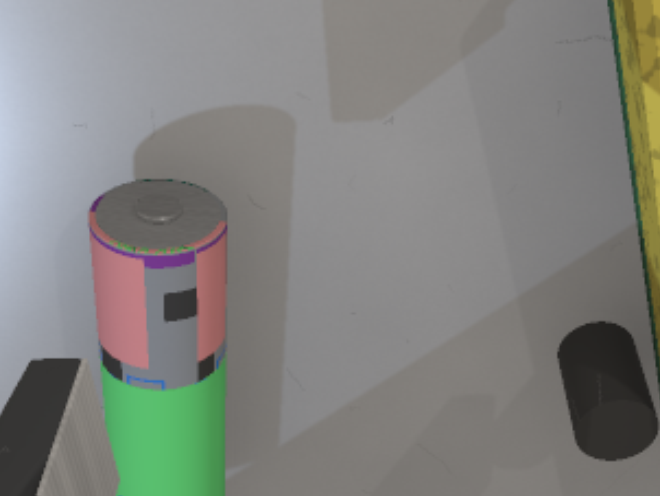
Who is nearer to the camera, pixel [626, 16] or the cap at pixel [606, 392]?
Pixel [626, 16].
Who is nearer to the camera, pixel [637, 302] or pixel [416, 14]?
Pixel [416, 14].
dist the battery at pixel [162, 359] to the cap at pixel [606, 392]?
About 74 mm.
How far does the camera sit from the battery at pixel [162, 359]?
About 175 mm.
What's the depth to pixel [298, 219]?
About 184 mm.
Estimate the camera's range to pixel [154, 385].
About 178 mm.
